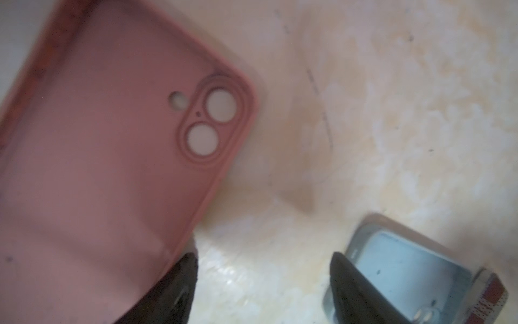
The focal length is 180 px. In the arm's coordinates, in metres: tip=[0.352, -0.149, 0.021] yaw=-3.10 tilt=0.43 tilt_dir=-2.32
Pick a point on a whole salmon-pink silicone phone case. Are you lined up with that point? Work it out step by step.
Whole salmon-pink silicone phone case: pixel (108, 188)
Going straight down, the gripper lands at: (253, 248)
Error right in the image ≈ -0.065 m
Error up in the image ≈ 0.042 m
Image right, in the arm's axes = (cos(yaw), sin(yaw)) = (cos(-3.10), sin(-3.10)) = (-0.999, -0.042)
Image up, in the arm's axes = (-sin(yaw), cos(yaw)) = (0.042, -0.999)
Move = error right · image right + error up · image up = -0.065 · (-0.999, -0.042) + 0.042 · (0.042, -0.999) = (0.067, -0.039) m
New position = tip + move = (0.352, -0.149) + (0.067, -0.039) = (0.419, -0.188) m
Distance to move = √(0.067² + (-0.039)²) = 0.078 m
Lined up (within 0.02 m)? 0.078 ≥ 0.02, so no
